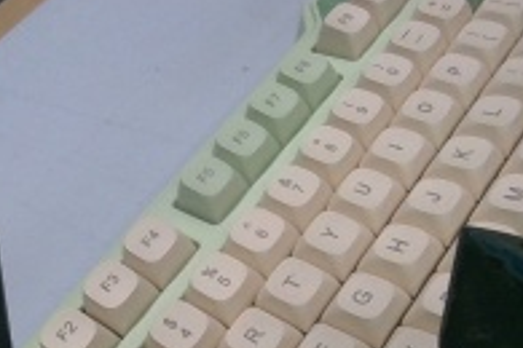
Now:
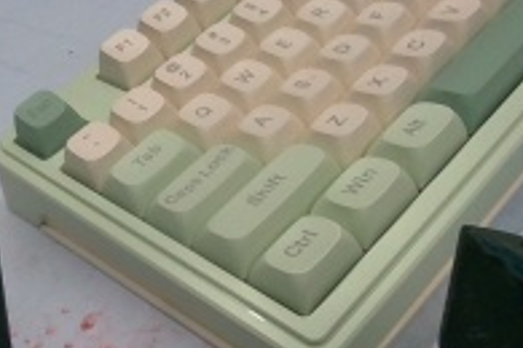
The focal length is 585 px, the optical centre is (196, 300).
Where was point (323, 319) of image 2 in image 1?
out of view
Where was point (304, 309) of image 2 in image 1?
out of view
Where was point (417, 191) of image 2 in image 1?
out of view
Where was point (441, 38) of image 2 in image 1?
out of view
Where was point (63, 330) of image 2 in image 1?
out of view
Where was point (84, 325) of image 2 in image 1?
out of view
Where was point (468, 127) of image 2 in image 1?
out of view
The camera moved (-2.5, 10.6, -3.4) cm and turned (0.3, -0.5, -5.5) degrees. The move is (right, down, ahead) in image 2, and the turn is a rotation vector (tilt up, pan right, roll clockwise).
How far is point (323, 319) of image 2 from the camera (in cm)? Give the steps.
Same point in image 1: out of view, so can't triangulate
Estimated depth ~ 13.0 cm
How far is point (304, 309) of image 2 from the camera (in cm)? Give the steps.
Same point in image 1: out of view, so can't triangulate
Estimated depth ~ 13.3 cm
